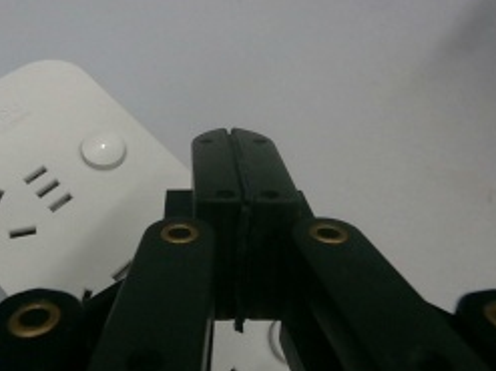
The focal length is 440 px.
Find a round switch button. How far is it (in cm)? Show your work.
Location: (103, 145)
Edge pixels: (81, 151), (125, 151)
Span in pixels = 125 − 81 = 44 px
Real span ≈ 1.5 cm
Distance from the camera = focal length × real span ÷ span in pixels = 440 × 1.5 ÷ 44 = 15.0 cm
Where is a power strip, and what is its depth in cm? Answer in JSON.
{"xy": [45, 173], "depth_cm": 14.2}
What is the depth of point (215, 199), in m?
0.084
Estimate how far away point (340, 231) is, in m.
0.078
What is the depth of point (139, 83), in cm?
20.4
